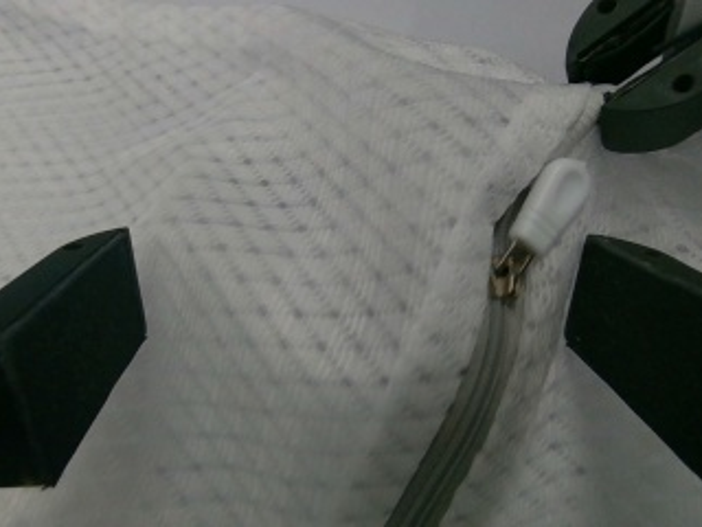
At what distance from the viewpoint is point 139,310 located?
9.0cm

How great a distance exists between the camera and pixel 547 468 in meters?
0.088

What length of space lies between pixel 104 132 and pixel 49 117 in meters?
0.021

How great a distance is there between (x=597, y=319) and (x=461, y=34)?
0.152m

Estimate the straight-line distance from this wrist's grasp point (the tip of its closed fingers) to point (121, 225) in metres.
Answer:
0.066

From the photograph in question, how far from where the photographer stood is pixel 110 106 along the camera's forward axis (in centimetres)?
15.1

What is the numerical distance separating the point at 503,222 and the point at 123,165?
4.35 inches

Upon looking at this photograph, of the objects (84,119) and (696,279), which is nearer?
(696,279)

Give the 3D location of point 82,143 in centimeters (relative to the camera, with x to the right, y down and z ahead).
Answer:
(-8.6, -3.8, 14.5)

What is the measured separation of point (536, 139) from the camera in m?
0.097

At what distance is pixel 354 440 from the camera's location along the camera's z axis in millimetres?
91

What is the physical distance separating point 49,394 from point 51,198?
88 mm

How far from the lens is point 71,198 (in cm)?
13.1

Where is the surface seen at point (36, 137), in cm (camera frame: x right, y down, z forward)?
(-10.1, -4.1, 14.6)

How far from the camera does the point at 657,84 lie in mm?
96

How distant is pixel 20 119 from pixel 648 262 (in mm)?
177

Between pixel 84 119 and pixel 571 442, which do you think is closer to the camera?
pixel 571 442

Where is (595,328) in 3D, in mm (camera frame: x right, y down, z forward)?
(44, 12, 88)

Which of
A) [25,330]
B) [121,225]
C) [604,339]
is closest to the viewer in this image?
[25,330]

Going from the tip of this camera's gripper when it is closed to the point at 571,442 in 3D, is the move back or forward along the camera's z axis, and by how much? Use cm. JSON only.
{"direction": "back", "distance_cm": 2.3}

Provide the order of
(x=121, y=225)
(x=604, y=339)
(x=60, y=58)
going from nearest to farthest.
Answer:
(x=604, y=339), (x=121, y=225), (x=60, y=58)

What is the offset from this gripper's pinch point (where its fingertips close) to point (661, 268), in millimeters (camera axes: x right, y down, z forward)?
(45, -6, -36)

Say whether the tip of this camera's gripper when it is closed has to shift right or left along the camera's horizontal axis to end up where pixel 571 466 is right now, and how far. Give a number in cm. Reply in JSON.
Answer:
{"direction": "right", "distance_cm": 3.7}

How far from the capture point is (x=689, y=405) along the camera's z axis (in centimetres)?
7.1

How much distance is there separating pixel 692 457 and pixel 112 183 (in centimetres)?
14.4

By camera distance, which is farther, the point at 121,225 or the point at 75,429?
the point at 121,225

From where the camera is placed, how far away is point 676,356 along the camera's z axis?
7.3cm
